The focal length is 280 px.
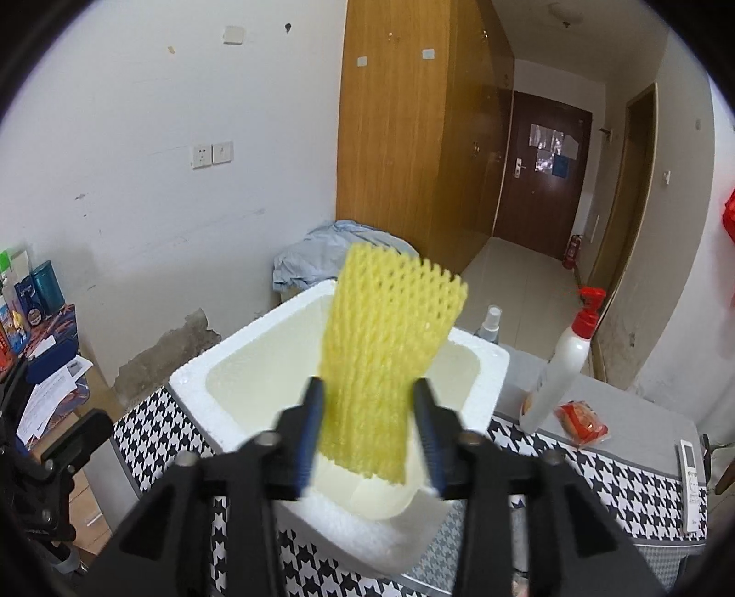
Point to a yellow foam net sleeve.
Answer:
(386, 349)

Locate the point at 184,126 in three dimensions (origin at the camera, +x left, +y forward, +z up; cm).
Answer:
(64.6, 67.1, 65.5)

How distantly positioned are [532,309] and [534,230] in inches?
68.60

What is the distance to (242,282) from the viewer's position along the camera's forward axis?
3.967 feet

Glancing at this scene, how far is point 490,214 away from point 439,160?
7.018 feet

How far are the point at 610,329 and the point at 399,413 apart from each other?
6.724 ft

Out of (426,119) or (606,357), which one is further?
(606,357)

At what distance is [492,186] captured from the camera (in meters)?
2.547

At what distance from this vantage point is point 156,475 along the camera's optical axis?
0.711ft

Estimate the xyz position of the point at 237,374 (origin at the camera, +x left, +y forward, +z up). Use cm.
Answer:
(9.4, 18.4, -4.5)

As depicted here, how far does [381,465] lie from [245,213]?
3.964ft

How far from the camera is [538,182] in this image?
2787 millimetres

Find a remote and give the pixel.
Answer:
[689,477]

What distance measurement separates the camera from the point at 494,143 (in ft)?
6.838

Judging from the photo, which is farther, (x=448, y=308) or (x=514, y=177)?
(x=514, y=177)

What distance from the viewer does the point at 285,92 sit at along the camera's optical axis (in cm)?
93.1

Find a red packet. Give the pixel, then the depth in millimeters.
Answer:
[581,425], 280 millimeters

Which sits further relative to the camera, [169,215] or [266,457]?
[169,215]

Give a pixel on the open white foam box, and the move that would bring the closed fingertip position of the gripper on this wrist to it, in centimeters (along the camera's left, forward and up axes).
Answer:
(193,376), offset (11.5, 2.5, -0.5)

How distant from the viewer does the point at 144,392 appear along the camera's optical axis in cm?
87.8

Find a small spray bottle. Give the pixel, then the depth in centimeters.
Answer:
[489, 321], 31.3 centimeters

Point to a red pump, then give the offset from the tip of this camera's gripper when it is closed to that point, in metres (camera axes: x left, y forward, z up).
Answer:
[560,367], offset (-0.207, 0.119, -0.023)

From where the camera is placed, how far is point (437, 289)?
0.118 m
